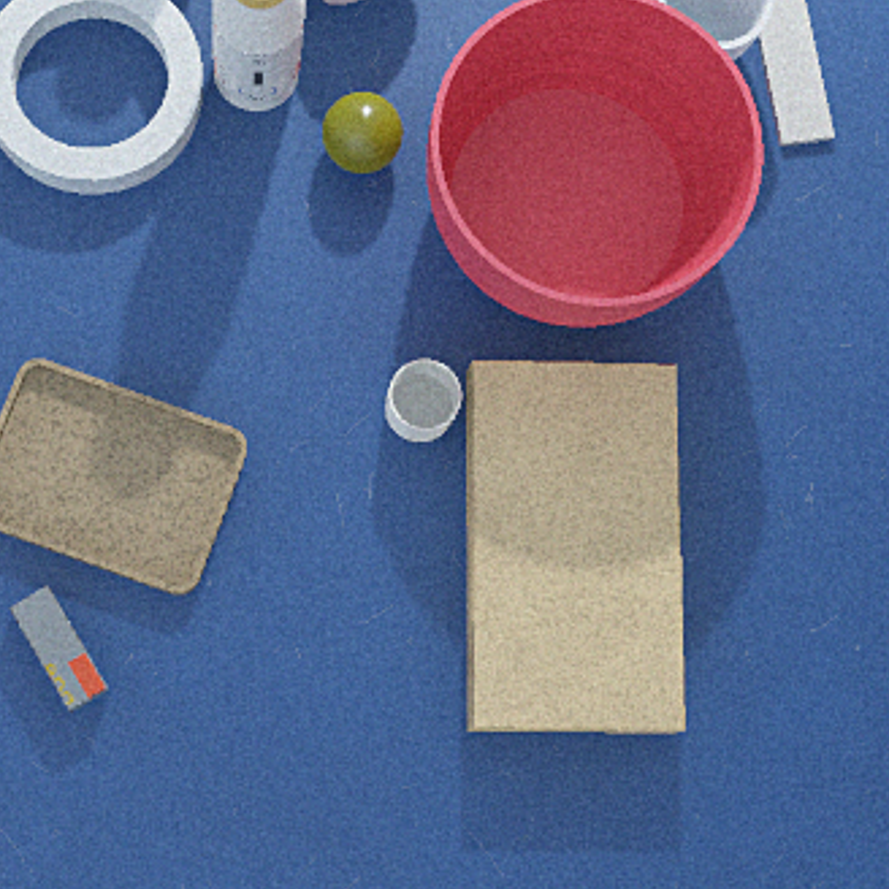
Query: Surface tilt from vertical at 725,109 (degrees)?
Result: approx. 3 degrees
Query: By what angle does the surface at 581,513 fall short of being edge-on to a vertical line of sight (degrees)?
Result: approx. 90 degrees
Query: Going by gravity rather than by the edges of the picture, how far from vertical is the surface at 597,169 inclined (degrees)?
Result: approx. 90 degrees
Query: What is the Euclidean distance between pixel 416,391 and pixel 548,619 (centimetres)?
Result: approx. 13 centimetres
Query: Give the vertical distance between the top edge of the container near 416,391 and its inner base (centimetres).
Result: approx. 3 centimetres
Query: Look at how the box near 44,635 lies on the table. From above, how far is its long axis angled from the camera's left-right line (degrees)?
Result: approx. 58 degrees
